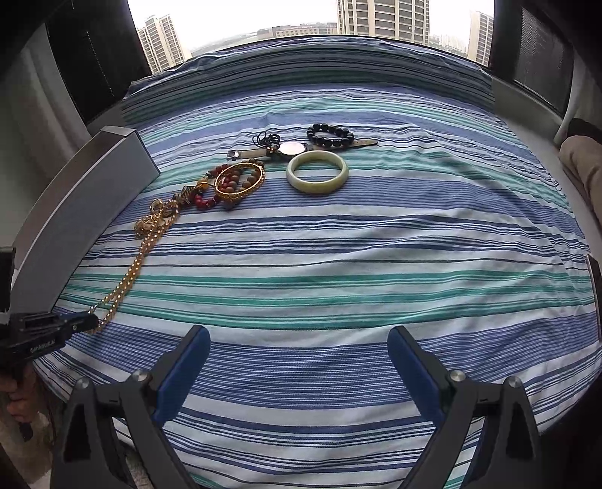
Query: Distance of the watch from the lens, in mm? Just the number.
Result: 295
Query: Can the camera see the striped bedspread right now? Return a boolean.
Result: True
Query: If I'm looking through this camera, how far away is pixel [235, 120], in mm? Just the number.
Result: 393
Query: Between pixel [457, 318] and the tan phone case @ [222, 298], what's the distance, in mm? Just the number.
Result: Tan phone case not found.
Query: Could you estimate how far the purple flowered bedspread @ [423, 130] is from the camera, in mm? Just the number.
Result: Not in this picture.
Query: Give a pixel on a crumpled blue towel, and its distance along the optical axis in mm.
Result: Not found.
